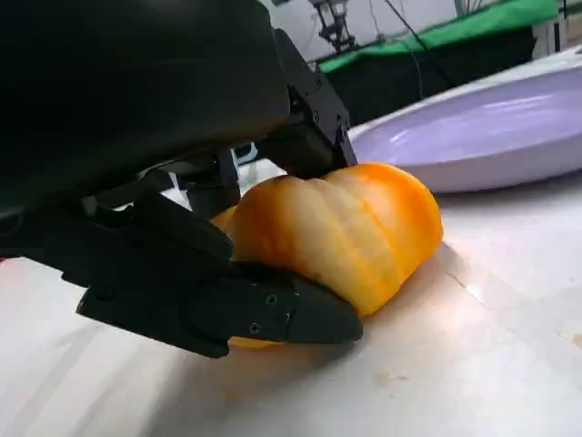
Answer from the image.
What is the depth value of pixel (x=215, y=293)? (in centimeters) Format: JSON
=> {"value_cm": 9.1}
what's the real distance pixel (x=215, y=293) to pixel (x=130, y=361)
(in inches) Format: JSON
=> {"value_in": 3.9}
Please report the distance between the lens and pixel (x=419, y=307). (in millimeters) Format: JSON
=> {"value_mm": 128}
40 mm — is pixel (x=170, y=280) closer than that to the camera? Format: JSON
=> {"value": false}
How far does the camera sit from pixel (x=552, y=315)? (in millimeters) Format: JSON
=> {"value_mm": 104}
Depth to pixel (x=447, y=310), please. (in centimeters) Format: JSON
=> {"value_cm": 12.2}
